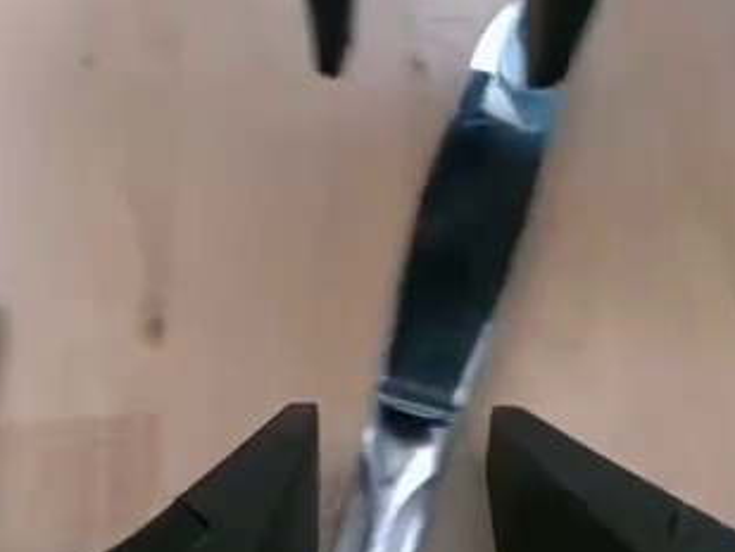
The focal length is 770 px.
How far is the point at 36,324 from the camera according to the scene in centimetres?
12.9

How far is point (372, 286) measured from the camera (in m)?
0.132

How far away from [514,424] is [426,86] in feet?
0.279

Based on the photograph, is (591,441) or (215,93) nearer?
(591,441)

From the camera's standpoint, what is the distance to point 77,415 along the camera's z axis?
120 mm

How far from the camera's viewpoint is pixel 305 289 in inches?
5.20

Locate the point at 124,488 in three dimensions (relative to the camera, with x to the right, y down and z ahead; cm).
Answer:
(-3.6, 3.2, 11.2)

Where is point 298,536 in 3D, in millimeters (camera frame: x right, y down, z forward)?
(-7, 27, 79)

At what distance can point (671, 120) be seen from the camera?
6.02 inches

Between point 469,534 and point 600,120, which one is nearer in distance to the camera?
point 469,534

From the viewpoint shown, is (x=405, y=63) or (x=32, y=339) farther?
(x=405, y=63)

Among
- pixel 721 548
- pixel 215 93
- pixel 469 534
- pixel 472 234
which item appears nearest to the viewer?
pixel 721 548

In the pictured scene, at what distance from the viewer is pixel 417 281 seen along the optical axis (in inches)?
5.04

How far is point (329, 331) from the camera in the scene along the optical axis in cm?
12.7

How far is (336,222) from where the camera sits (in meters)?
0.140

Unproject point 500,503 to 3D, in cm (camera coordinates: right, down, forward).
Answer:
(1.7, 3.0, 10.1)

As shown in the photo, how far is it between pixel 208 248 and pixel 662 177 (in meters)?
0.084

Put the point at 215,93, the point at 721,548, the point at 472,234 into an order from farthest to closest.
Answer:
the point at 215,93, the point at 472,234, the point at 721,548

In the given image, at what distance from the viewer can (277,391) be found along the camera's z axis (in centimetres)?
12.1

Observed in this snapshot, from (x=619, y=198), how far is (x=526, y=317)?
0.104 ft

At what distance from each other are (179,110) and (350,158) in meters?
0.038

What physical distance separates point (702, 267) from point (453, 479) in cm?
5.8
